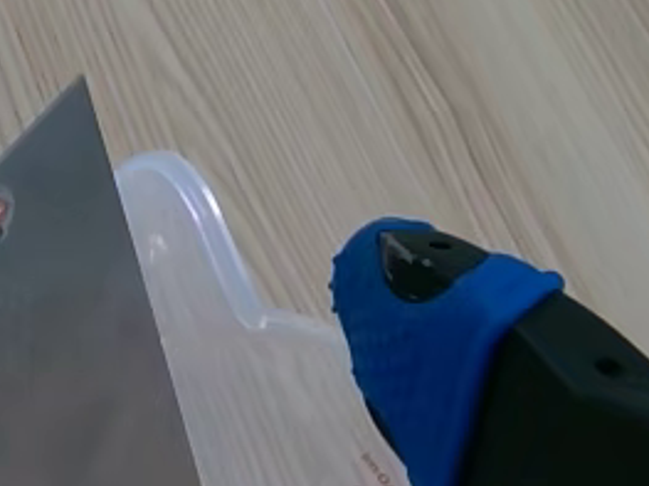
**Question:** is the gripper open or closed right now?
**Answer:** can't really tell, not enough of the gripper is in view.

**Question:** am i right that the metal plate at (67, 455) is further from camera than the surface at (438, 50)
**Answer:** No.

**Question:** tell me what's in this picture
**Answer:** a black gripper with a blue textured covering is over a light wood-grain surface, next to a clear plastic piece and a flat grey metal-looking sheet.

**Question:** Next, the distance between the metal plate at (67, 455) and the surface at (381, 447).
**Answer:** 6.4 centimeters.

